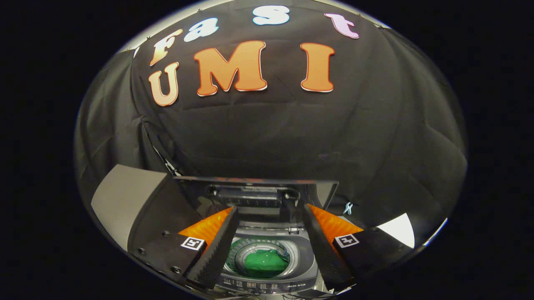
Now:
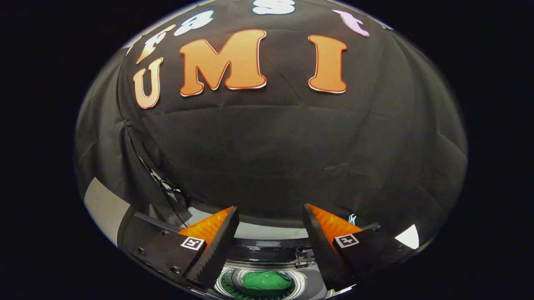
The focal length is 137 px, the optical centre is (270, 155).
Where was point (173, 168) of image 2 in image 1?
[186, 158]
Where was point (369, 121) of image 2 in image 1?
[355, 115]
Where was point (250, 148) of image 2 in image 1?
[255, 138]
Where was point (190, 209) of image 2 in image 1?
[199, 198]
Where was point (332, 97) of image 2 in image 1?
[321, 95]
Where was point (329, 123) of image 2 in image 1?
[320, 117]
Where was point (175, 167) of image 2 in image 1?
[188, 157]
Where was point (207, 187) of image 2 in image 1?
[217, 174]
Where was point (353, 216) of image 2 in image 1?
[349, 204]
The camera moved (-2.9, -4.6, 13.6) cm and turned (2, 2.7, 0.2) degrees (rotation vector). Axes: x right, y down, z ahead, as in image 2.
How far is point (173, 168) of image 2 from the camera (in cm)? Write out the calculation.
Match in image 1: (186, 158)
Lens distortion: too large to triangulate
Estimated depth ≈ 81.6 cm
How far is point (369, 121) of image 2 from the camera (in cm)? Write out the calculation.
Match in image 1: (355, 115)
Lens distortion: too large to triangulate
Estimated depth ≈ 49.3 cm
